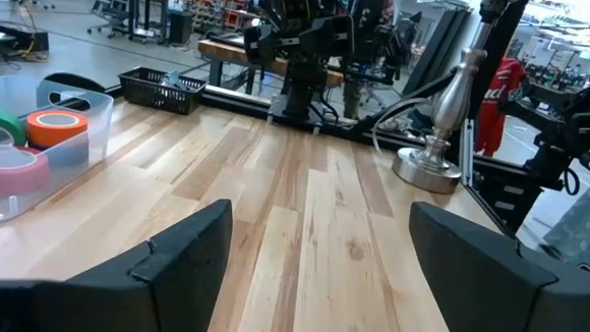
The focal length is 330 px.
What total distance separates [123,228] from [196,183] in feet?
0.419

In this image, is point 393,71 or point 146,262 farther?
point 393,71

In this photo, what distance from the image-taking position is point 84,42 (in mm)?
4549

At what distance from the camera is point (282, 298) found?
1.008 ft

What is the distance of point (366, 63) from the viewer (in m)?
2.170

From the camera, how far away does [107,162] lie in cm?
45.1

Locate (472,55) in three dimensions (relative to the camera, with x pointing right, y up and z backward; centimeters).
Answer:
(31.1, 19.4, -57.1)

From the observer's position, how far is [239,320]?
277 millimetres

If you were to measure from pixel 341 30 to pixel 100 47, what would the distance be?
504.2 cm

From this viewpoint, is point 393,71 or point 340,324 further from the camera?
point 393,71

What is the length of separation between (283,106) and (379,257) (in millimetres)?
494

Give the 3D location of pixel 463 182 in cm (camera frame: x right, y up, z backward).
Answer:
(33.9, -3.4, -65.9)

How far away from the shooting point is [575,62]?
3.405 meters

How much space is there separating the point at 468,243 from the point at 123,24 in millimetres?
6023

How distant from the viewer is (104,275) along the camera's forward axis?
0.199 ft

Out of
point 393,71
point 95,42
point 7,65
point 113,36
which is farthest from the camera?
point 113,36

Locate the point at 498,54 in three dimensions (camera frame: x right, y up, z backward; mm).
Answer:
(373, 204, -595)

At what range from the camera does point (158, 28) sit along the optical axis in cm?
486.6

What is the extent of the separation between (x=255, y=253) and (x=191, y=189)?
139mm

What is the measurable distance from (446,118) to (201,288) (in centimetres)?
63.0

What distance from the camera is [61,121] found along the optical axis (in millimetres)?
422

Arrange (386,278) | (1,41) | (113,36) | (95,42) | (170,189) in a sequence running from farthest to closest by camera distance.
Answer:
(113,36), (95,42), (1,41), (170,189), (386,278)
